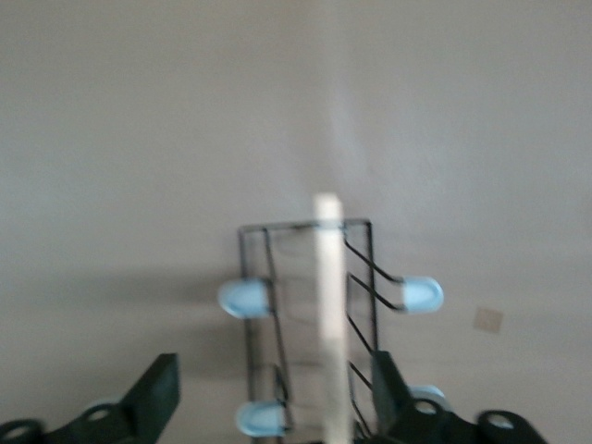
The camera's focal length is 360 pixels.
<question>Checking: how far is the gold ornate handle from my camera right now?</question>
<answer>The camera can't see the gold ornate handle from here.</answer>
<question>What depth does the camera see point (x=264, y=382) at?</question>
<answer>14.3 inches.</answer>
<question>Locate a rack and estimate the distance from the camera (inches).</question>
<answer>(x=305, y=305), 14.3 inches</answer>
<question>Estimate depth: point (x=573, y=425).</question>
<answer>14.9 inches.</answer>
